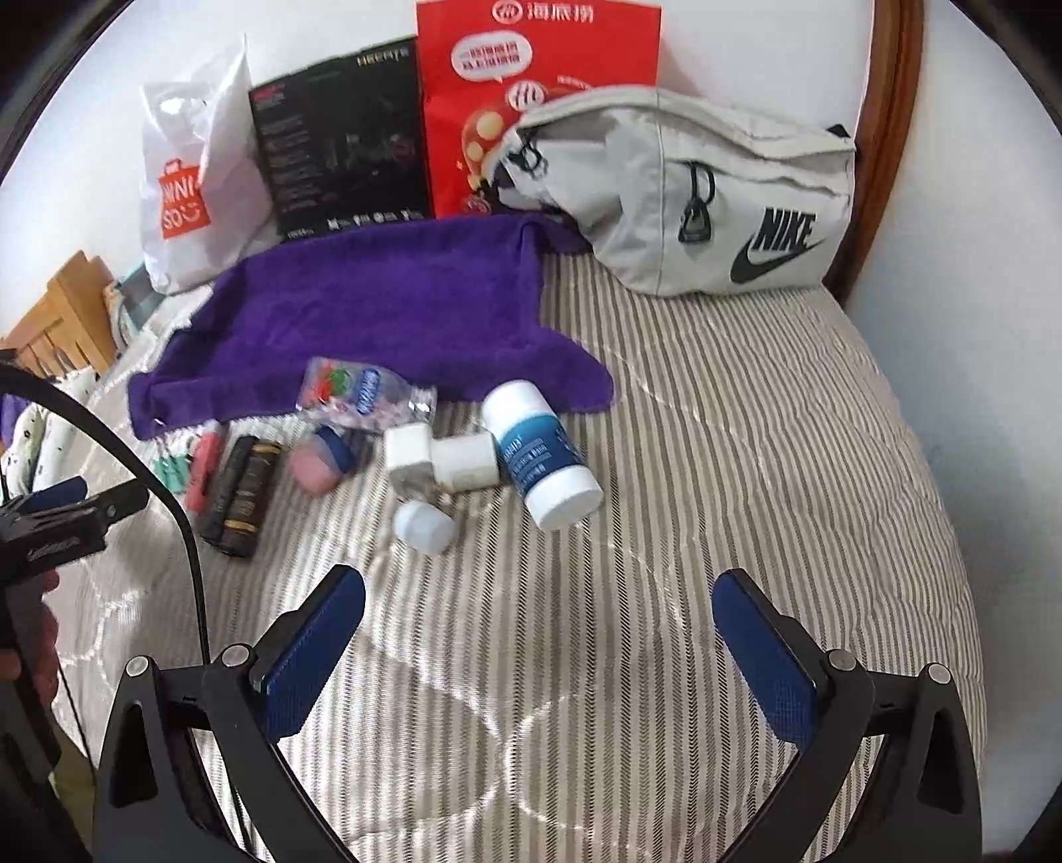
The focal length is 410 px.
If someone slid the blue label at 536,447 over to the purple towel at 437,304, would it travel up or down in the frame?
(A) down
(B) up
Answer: B
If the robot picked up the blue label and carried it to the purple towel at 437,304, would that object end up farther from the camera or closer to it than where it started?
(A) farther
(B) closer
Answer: A
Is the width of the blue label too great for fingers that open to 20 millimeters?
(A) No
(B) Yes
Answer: B
